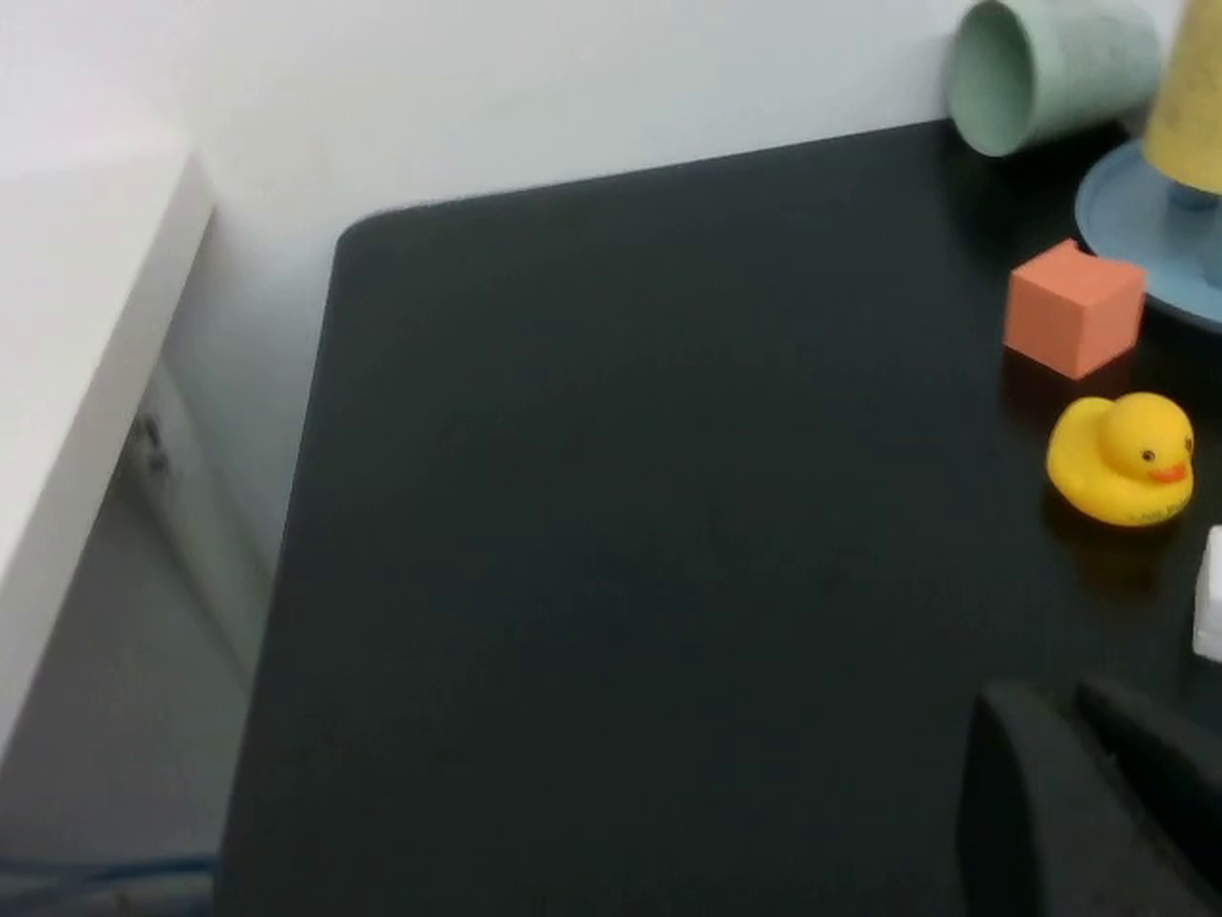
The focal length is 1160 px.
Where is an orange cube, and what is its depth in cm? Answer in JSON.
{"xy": [1074, 308], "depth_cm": 48.3}
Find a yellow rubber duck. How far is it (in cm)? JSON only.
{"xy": [1125, 461], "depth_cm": 41.8}
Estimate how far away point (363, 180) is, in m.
0.69
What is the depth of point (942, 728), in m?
0.37
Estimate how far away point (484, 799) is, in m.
0.36
